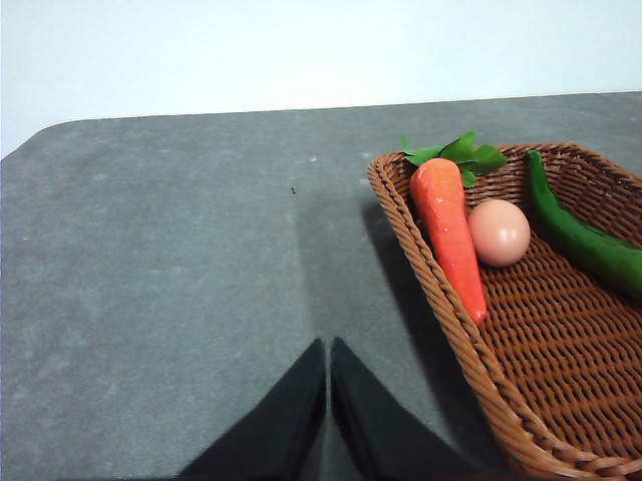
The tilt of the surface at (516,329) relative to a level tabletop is 1 degree.
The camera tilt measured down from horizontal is 33 degrees.
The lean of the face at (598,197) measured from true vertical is 21 degrees.
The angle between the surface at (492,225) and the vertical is 63 degrees.
